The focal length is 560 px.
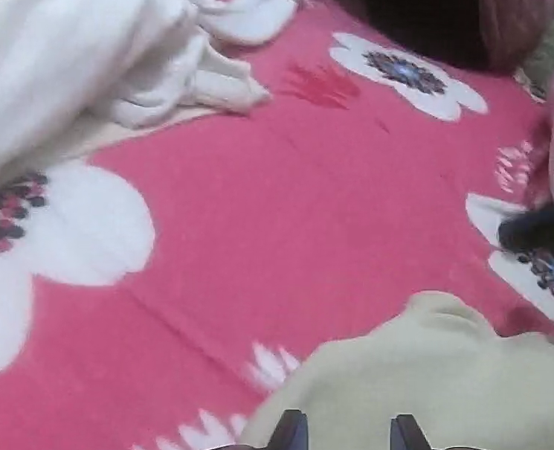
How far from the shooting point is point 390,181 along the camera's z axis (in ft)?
1.496

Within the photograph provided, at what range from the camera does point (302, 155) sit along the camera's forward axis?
0.438 meters

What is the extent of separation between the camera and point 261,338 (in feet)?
0.897

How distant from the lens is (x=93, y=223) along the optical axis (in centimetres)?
29.9

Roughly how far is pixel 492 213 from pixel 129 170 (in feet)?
1.063

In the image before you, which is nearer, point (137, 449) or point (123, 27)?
point (137, 449)

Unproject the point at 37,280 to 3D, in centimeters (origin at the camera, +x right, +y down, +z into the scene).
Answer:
(-11.8, 2.4, 25.4)

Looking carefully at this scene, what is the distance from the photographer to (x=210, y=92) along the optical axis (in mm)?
438

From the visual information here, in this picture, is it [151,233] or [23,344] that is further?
[151,233]

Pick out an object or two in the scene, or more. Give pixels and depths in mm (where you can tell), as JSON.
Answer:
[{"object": "cream garment", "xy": [451, 395]}, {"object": "pink flowered bed", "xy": [213, 283], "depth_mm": 293}]

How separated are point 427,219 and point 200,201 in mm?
185

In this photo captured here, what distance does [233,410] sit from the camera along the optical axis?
0.233 m

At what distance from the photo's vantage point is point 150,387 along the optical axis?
9.03 inches

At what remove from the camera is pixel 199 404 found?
0.231 m

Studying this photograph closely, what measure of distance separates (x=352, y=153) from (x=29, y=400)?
340 millimetres

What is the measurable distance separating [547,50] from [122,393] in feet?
3.428

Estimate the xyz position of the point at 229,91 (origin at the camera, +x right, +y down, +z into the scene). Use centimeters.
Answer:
(-4.1, -11.1, 45.4)

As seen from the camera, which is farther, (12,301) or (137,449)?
(12,301)
